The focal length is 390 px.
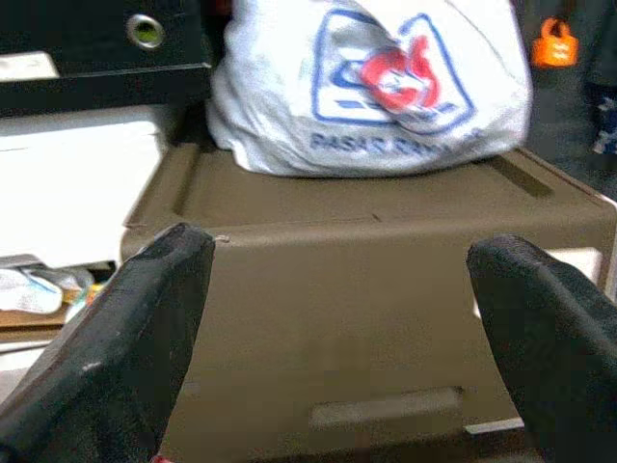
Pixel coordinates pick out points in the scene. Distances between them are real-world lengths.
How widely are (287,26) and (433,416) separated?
0.36 metres

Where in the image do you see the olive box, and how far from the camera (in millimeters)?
[366, 288], 290 millimeters

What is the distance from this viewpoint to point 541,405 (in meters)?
0.07

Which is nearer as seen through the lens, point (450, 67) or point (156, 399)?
point (156, 399)

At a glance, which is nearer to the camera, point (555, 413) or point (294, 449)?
point (555, 413)

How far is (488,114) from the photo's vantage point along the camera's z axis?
367mm

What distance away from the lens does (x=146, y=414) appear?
0.07 meters

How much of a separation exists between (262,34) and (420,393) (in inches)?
13.41

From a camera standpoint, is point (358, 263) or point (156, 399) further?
point (358, 263)

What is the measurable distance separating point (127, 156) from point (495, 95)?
367 millimetres

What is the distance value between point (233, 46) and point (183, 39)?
2.34 inches

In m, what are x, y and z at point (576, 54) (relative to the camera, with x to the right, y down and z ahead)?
(0.525, -0.342, 0.764)

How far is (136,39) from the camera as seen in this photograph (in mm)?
329

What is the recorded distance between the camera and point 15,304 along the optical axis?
19.60 inches

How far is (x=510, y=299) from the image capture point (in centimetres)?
8.1

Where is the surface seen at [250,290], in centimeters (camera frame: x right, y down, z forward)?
(-4.1, 4.4, 28.3)

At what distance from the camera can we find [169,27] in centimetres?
32.8

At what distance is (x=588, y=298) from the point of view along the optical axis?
67mm
